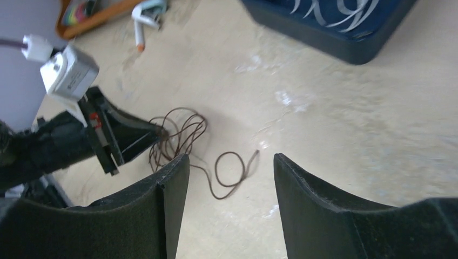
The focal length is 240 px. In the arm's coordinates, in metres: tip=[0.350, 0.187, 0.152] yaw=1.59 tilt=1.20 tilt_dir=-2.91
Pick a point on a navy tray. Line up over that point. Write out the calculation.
Navy tray: at (355, 45)
Going straight down, the gripper lands at: (292, 173)
Error right in the picture ≈ 0.081 m
Error up in the picture ≈ 0.110 m
Picture right, in the arm's axes = (cos(yaw), sin(yaw)) = (cos(1.59), sin(1.59)) = (-0.019, 1.000)
Picture up, in the arm's axes = (-sin(yaw), cos(yaw)) = (-1.000, -0.019)
Move = error right · picture right + error up · picture up = 0.081 · (-0.019, 1.000) + 0.110 · (-1.000, -0.019) = (-0.112, 0.079) m
Target = tip + move = (0.350, 0.187) + (-0.112, 0.079) = (0.238, 0.266) m
Distance to move = √((-0.112)² + 0.079²) = 0.137 m
Already lined up (within 0.02 m)? 0.137 ≥ 0.02, so no
